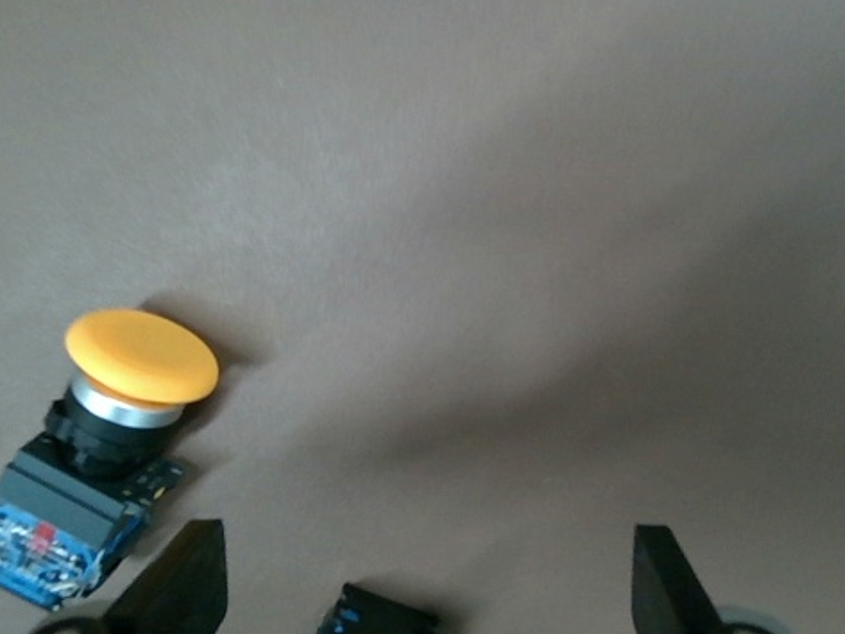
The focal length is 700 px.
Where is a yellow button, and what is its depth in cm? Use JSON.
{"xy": [151, 362], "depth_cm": 17.8}
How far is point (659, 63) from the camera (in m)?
0.192
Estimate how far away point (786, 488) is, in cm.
20.7
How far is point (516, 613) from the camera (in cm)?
21.4
